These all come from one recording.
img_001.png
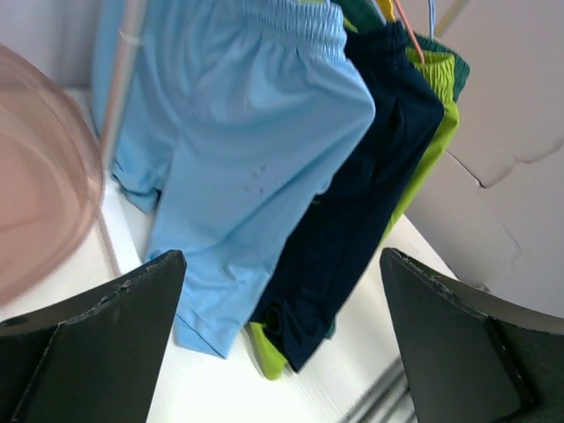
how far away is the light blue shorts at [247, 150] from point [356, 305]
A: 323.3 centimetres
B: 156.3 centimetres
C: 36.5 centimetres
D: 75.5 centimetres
C
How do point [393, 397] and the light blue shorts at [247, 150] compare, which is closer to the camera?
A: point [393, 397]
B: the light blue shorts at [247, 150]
B
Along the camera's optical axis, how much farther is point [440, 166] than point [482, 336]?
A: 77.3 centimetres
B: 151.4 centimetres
A
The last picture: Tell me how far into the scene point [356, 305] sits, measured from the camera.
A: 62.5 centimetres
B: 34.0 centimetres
A
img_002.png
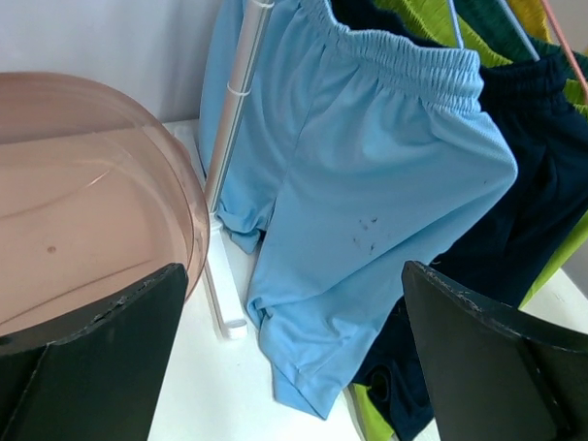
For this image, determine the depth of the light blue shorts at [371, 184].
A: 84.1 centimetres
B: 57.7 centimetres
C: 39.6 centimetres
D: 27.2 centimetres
C
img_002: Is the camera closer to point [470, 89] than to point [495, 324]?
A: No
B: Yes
A
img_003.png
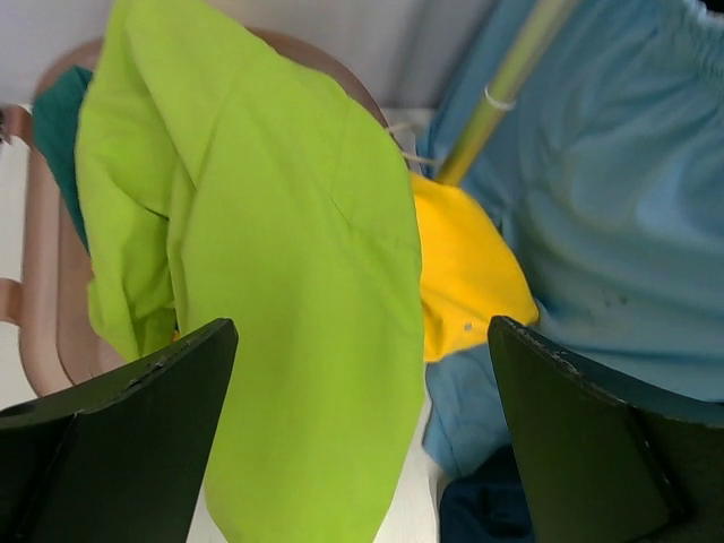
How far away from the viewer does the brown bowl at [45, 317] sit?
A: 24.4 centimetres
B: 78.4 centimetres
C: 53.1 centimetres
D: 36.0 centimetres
D
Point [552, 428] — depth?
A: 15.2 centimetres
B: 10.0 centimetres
B
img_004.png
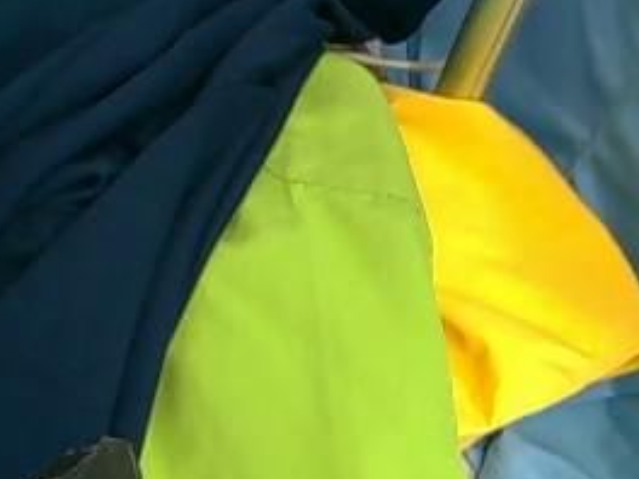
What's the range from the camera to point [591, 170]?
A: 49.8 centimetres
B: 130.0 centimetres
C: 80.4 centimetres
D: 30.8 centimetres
A
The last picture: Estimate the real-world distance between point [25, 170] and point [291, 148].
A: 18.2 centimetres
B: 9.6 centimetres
B
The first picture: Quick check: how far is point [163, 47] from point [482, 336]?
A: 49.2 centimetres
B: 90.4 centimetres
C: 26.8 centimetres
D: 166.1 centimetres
A
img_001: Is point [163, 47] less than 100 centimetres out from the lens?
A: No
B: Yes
B
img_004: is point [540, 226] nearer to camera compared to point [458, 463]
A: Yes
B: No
B
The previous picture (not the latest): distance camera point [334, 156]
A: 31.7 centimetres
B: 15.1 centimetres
A
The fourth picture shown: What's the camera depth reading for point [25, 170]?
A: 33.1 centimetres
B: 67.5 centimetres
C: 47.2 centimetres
A
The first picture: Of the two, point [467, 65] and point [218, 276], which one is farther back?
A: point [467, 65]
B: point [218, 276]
B
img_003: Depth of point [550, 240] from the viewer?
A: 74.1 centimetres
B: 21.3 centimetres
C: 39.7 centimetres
C
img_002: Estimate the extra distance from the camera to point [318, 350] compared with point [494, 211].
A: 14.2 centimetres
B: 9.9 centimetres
A
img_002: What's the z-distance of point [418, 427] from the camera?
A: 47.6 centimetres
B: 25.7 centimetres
A
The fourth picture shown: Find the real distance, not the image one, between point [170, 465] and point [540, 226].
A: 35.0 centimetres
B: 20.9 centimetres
B
